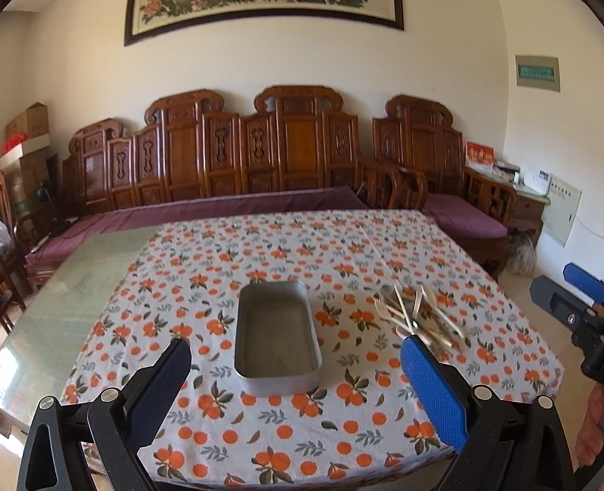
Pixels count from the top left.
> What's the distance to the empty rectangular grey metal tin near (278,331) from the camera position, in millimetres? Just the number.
441
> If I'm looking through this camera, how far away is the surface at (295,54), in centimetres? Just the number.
126.6
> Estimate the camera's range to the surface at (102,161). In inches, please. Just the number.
51.7
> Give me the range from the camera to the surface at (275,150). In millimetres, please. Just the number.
1443
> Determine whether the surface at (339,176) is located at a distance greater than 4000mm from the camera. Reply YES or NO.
NO
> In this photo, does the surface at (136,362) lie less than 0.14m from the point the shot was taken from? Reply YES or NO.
NO
